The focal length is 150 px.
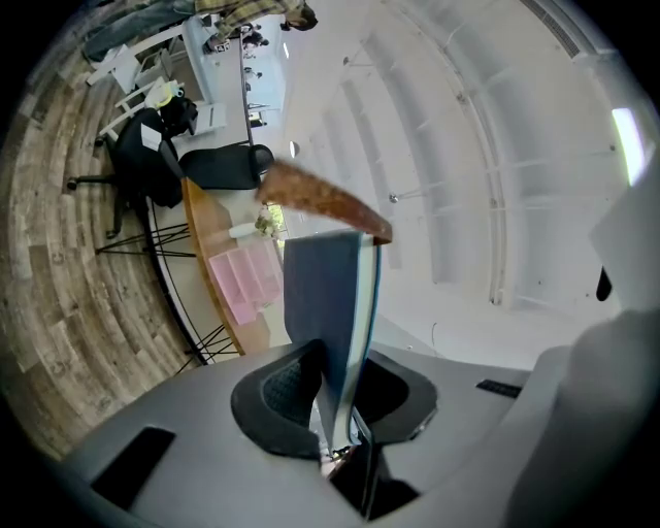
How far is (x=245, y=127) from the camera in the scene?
0.956 m

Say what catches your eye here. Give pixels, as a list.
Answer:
- notebook (325, 298)
